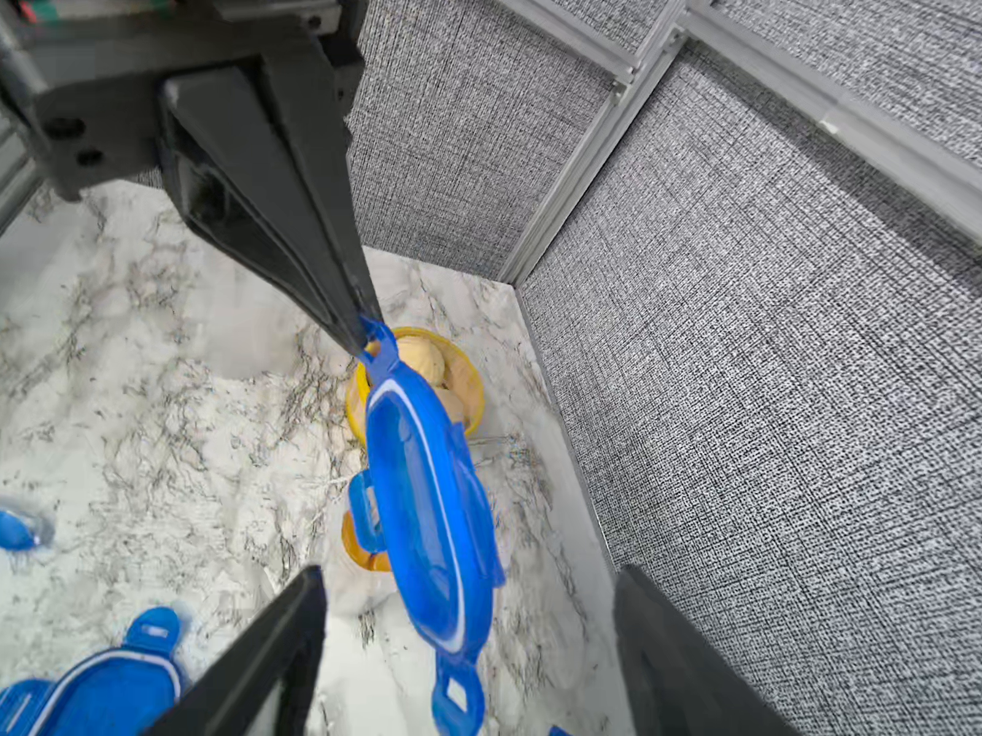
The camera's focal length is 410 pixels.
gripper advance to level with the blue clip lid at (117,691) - 95 millimeters
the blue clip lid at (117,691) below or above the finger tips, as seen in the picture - Below
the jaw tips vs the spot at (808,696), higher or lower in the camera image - Higher
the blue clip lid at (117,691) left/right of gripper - Left
